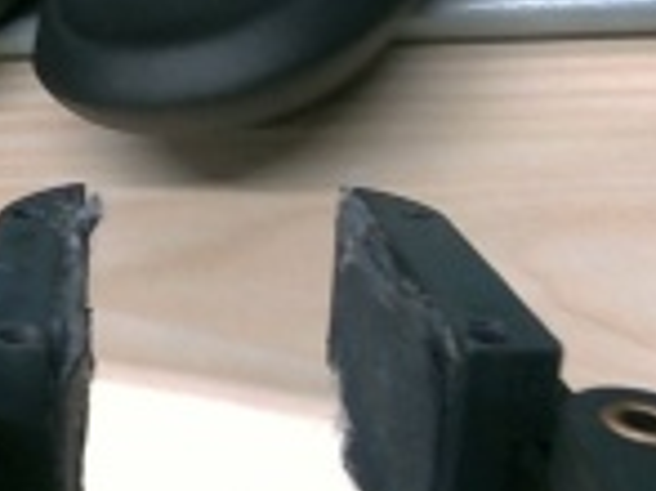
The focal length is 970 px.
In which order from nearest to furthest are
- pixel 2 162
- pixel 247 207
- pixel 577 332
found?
pixel 577 332, pixel 247 207, pixel 2 162

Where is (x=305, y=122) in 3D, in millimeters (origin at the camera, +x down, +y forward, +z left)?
(-27, 219, 6)

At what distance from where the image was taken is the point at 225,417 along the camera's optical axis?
0.173m

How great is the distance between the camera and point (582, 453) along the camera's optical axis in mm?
73

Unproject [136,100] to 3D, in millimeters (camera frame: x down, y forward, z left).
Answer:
(-28, 183, 37)

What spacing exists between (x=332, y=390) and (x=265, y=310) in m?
0.023

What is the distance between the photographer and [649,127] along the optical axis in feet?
0.653

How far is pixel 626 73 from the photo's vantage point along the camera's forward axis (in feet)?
0.689

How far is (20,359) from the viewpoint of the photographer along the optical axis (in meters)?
0.071

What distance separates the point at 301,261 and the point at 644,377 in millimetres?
63

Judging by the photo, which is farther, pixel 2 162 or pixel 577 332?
pixel 2 162

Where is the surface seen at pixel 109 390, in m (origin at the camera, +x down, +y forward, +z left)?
(0.027, 0.180, 0.041)

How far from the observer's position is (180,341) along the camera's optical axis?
185 millimetres

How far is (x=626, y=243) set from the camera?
0.183 m

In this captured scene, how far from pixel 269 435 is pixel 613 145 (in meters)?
0.087

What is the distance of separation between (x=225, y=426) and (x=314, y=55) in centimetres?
7.0

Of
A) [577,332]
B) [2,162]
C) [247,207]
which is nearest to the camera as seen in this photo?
[577,332]

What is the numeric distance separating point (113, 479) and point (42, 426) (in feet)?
0.328

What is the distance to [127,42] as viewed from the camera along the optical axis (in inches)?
7.28

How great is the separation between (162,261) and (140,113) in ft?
0.107

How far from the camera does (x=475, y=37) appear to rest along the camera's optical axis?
22.5cm

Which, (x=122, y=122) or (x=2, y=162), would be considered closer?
(x=122, y=122)
